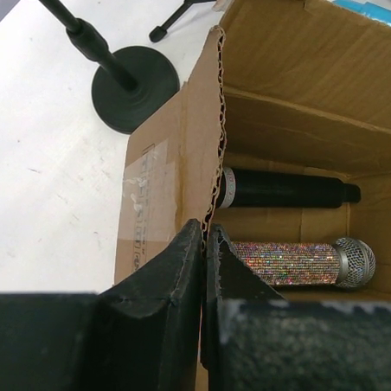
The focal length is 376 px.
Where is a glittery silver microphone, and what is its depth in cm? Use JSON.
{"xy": [287, 263], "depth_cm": 31.6}
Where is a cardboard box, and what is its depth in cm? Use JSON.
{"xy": [374, 88], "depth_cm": 22.1}
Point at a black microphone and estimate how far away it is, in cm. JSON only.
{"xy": [283, 189], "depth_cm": 32.1}
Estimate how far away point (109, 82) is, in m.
0.455
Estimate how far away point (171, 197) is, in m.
0.169
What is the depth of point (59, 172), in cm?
46.7
